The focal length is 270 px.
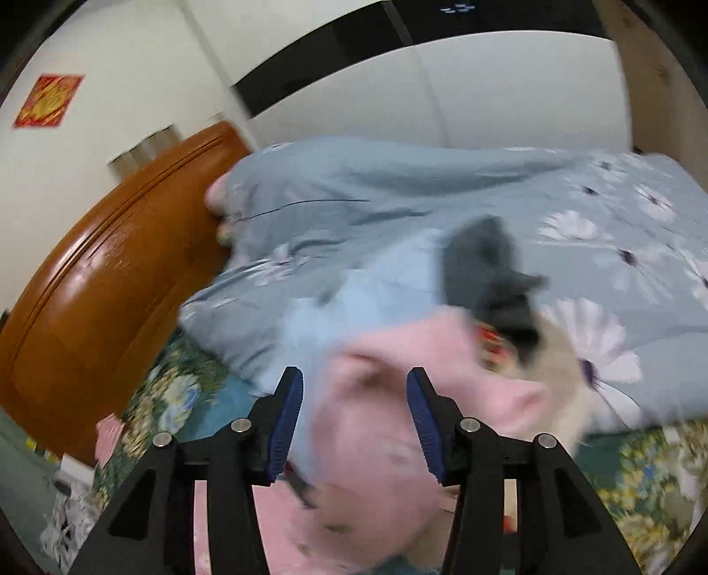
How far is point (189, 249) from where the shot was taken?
3.039 feet

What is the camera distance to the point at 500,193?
22.27 inches

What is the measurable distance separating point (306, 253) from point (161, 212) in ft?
2.214

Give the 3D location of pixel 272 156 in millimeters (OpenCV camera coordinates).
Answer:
(-242, -436, 719)

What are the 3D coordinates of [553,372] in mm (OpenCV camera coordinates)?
(197, 71, 202)

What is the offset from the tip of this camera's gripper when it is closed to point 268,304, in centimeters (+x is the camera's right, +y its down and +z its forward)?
(-16.0, -2.6, 37.1)

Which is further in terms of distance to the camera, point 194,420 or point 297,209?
point 297,209

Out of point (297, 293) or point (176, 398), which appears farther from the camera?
point (176, 398)

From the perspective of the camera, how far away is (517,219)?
467mm

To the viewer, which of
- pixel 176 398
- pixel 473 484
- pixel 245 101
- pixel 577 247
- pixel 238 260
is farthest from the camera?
pixel 245 101

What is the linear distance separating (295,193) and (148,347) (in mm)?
777

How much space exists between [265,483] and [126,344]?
40.76 inches

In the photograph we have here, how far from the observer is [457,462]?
0.207ft

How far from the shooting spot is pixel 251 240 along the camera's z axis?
0.741m

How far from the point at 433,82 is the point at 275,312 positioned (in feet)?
3.557

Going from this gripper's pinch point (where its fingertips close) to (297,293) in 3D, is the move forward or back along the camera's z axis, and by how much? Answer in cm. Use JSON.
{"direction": "forward", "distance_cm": 36.6}

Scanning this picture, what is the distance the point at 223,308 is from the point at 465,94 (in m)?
1.159

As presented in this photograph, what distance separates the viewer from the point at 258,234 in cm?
72.7

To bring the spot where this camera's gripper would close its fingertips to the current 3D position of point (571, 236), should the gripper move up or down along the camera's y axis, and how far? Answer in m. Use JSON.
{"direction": "up", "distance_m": 0.150}

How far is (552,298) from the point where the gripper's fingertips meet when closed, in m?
0.337

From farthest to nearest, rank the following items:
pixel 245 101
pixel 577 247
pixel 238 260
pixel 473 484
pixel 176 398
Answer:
pixel 245 101
pixel 238 260
pixel 176 398
pixel 577 247
pixel 473 484

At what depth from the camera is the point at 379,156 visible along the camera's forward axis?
24.26 inches

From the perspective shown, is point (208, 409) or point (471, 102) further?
point (471, 102)

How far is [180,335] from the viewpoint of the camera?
0.813 meters

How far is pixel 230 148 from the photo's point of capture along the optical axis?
1.047 metres

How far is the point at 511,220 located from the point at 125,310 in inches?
46.52

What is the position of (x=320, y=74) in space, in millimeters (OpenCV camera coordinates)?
(-145, -1051, 933)
